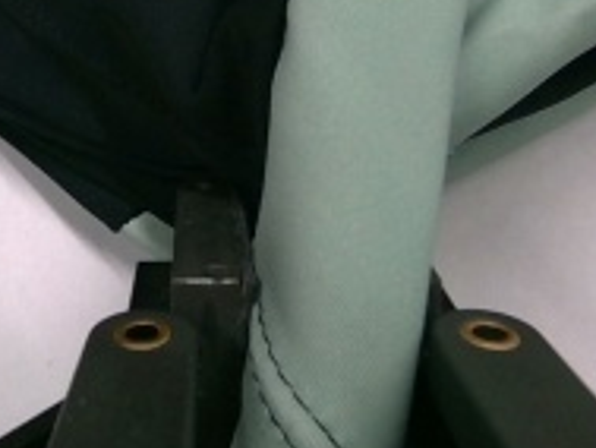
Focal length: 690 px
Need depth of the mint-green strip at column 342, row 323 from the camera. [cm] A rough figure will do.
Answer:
It's 7 centimeters away.
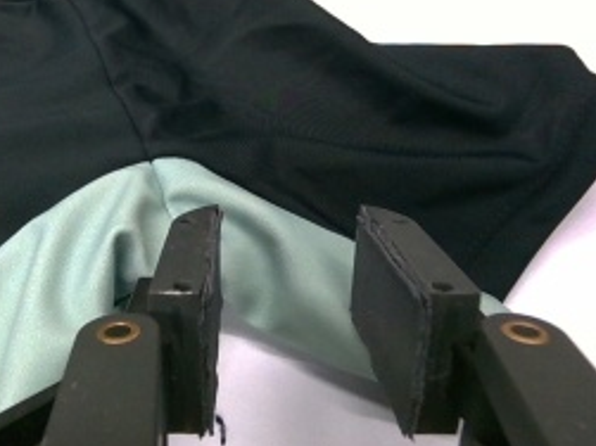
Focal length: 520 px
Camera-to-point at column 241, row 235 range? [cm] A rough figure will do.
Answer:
I'd estimate 11 centimeters.
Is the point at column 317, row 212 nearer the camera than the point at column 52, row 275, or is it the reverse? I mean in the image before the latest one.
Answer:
The point at column 317, row 212 is closer to the camera.
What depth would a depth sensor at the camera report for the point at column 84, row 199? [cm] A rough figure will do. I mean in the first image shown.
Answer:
Somewhere near 10 centimeters.
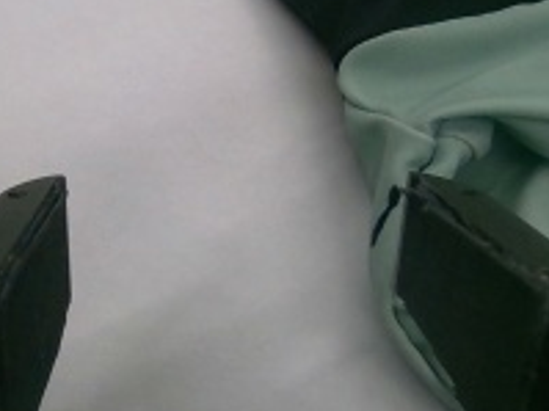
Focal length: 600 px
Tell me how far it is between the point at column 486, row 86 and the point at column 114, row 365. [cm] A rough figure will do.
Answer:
About 9 centimeters apart.
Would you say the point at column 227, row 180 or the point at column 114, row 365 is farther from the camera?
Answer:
The point at column 227, row 180, I'd say.
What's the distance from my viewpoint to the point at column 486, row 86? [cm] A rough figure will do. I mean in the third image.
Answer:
I'd say 11 centimeters.
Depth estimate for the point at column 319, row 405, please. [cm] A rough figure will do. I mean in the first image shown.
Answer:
It's roughly 7 centimeters from the lens.
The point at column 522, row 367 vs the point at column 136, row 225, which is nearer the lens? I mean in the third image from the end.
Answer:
It looks like the point at column 522, row 367 is nearer.
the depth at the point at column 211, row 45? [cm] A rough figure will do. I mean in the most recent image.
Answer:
18 centimeters from the camera.
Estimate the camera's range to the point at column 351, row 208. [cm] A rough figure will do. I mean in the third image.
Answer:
It's 15 centimeters away.
